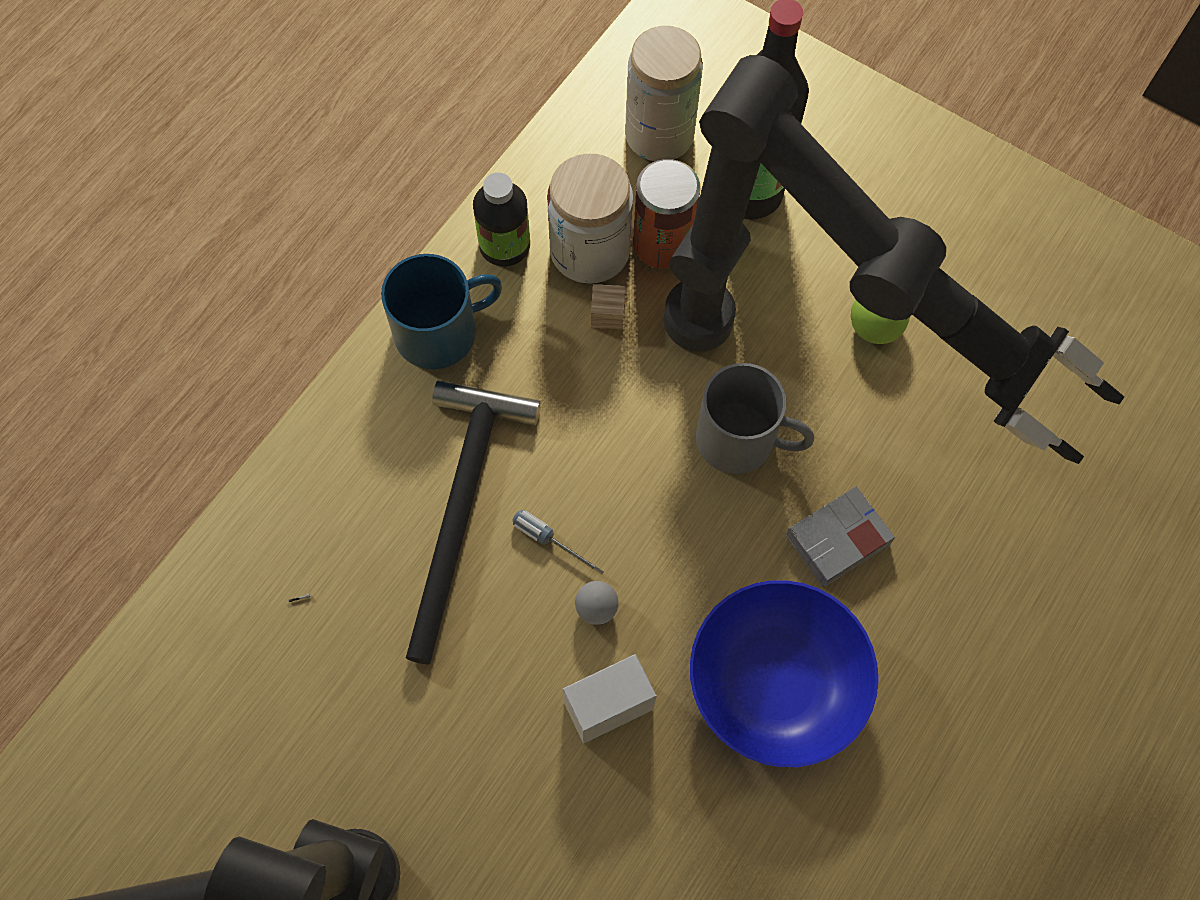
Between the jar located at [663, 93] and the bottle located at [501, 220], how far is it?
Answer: 0.7ft
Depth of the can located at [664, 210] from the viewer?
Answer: 4.4ft
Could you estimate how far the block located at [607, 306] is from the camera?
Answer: 4.6ft
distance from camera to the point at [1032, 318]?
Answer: 4.8ft
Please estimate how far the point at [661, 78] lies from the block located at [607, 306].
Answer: 0.8ft
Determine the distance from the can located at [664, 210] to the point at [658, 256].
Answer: 0.3ft
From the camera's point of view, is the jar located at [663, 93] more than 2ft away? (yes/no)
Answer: yes
